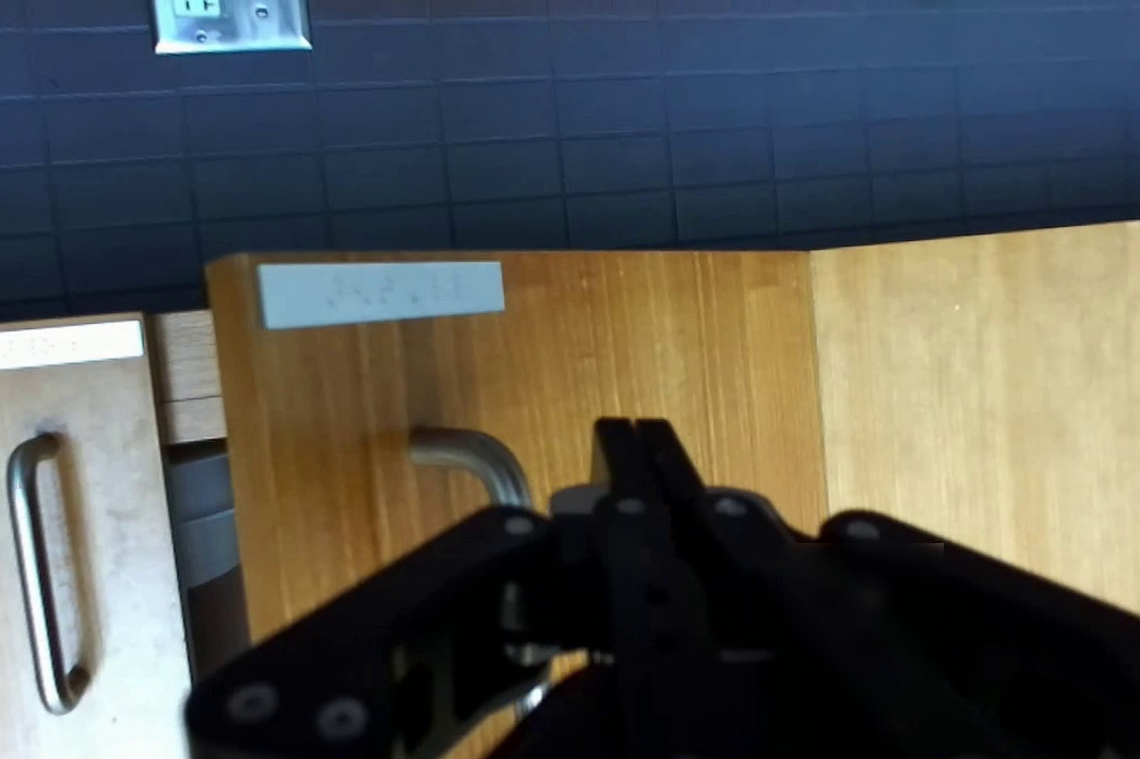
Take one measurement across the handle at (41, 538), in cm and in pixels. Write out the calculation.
Actual span ~ 10.2 cm
Edges: (29, 440), (65, 714)
Span in pixels = sqrt((65 - 29)**2 + (714 - 440)**2) = 276 px
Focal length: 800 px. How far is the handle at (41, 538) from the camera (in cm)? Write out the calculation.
Distance from the camera = focal length * actual span / span in pixels = 800 * 10.2 / 276 = 29.6 cm
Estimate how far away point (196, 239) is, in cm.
62.2
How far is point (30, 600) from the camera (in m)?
0.285
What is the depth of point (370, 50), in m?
0.632
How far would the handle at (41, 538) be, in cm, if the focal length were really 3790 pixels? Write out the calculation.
Distance from the camera = focal length * actual span / span in pixels = 3790 * 10.2 / 276 = 140.1 cm
